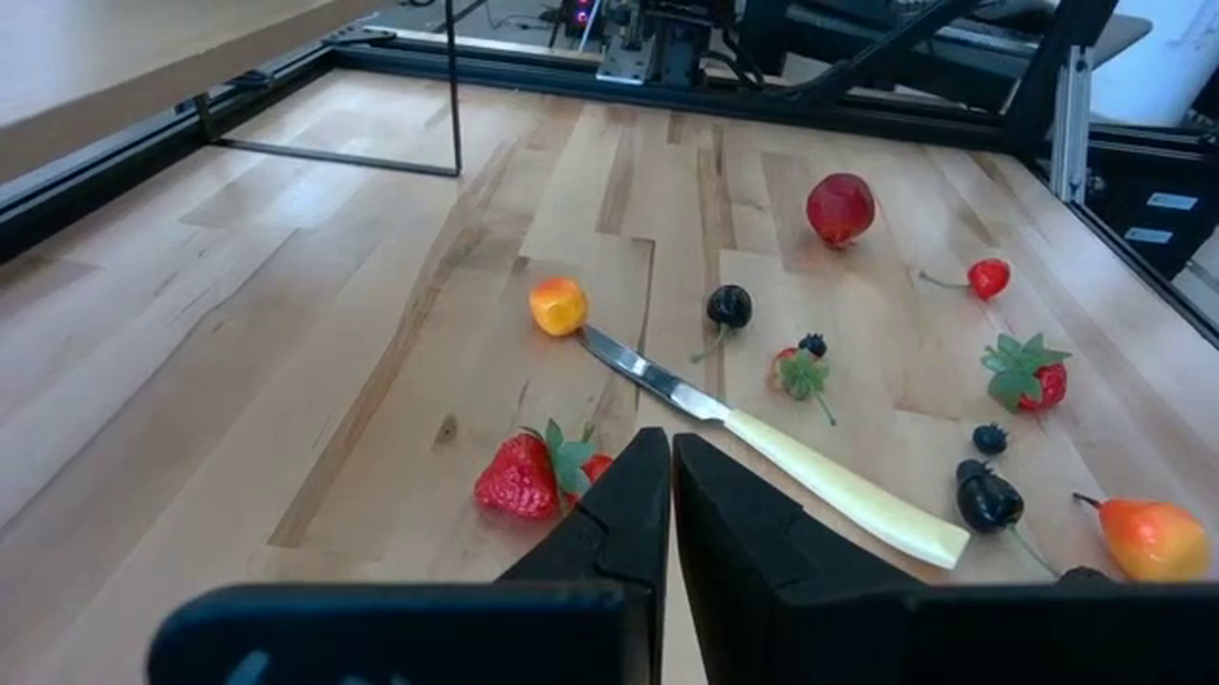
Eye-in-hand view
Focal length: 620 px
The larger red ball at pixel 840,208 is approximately 0.05m in width.
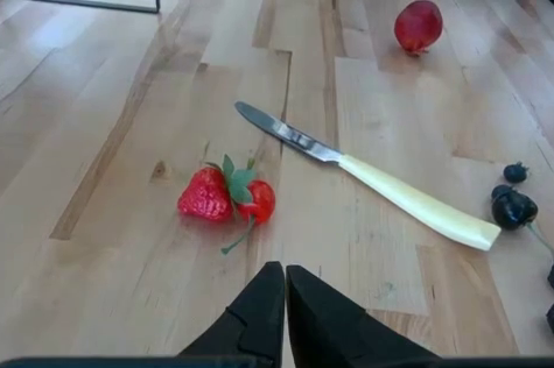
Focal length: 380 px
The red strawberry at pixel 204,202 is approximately 0.03m in width.
